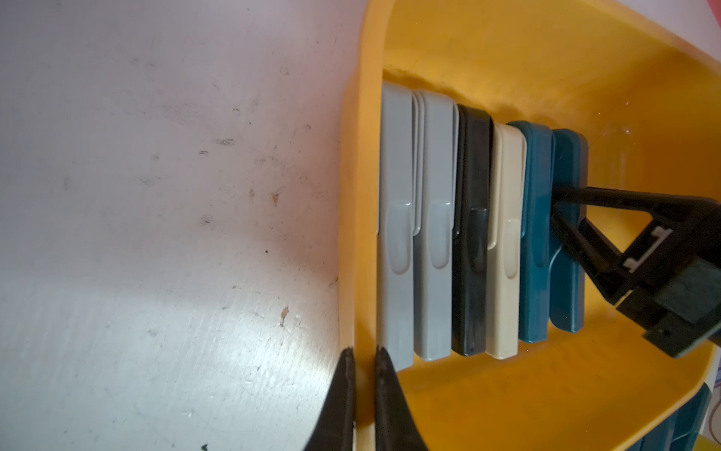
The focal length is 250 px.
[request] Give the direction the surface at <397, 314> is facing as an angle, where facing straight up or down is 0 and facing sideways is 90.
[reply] 4°
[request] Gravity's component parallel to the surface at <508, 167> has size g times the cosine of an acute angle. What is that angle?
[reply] 89°
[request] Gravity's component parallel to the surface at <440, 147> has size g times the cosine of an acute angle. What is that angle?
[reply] 88°
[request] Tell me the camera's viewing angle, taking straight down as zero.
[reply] 23°
